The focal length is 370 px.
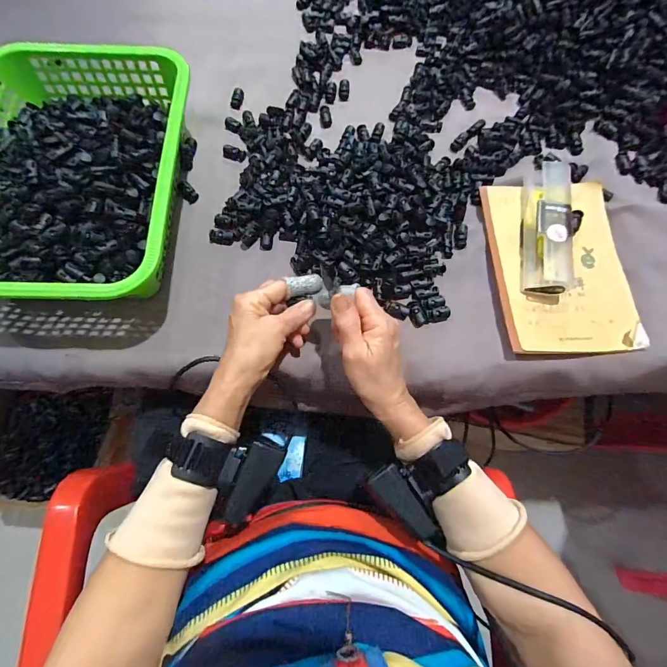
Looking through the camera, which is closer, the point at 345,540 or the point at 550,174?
the point at 345,540

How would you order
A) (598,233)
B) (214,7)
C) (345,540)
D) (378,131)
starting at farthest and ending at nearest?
(214,7) > (378,131) > (598,233) > (345,540)

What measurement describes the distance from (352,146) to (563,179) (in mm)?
245

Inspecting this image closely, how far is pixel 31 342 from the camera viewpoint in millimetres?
381

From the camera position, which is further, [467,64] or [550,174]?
[467,64]

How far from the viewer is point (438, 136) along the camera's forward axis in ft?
1.58

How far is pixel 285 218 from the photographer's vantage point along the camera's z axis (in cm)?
41.8

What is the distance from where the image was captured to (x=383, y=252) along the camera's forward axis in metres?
0.41

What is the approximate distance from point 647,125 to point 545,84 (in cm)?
13.2

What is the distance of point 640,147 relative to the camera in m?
0.45

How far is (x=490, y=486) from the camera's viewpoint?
0.33 metres

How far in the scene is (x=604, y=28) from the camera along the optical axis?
467 millimetres

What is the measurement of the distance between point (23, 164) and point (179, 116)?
0.16 meters

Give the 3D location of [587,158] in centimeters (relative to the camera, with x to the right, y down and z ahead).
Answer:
(32.2, -22.2, 47.2)

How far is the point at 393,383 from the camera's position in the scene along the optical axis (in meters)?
0.34

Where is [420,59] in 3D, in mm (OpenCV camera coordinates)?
(123, -387, 526)

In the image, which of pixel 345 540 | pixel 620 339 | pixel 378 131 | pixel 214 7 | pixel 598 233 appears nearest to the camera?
pixel 345 540

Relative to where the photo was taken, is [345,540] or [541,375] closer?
[345,540]

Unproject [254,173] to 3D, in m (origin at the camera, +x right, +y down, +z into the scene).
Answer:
(-0.093, -0.189, 0.438)

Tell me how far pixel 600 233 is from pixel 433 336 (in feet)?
0.75

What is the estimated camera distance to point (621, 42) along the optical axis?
463mm

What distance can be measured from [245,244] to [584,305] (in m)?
0.38

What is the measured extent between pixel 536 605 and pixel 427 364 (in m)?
0.22
